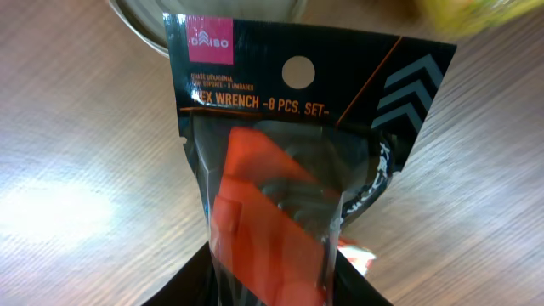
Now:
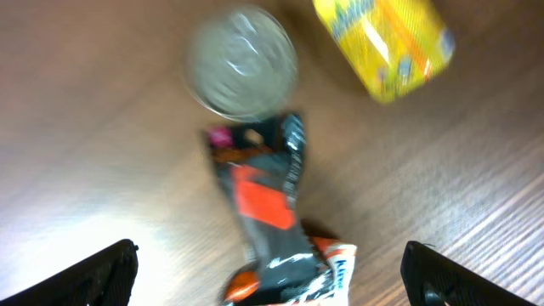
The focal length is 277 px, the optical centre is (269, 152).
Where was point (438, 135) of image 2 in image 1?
[499, 86]
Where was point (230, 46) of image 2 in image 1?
out of view
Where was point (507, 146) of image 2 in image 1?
out of view
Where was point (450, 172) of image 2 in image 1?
[503, 138]
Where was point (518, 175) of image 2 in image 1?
out of view
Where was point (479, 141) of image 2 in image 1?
out of view
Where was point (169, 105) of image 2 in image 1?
[65, 31]
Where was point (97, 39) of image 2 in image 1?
out of view
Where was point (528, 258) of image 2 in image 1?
out of view
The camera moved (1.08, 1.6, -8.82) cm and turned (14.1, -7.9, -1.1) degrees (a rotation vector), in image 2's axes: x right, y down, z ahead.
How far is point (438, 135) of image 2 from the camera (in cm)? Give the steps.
Same point in image 1: (499, 86)
Lens distortion: small
With the camera's turn undone = (499, 86) rotated by (-14.1, 7.9, 1.1) degrees = (565, 157)
Parallax in x = 565 - 438 = 127 px
Pixels from centre = 565 - 269 = 296 px
Depth = (focal length * move right - pixels from centre * move ahead) / parallax = (277 * 1.08 - 296 * (-8.82)) / 127 = (299.16 - (-2610.72)) / 127 = 2909.88 / 127 = 22.9 cm
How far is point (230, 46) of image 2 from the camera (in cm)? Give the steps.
Same point in image 1: out of view, so can't triangulate
Estimated depth ~ 19.9 cm
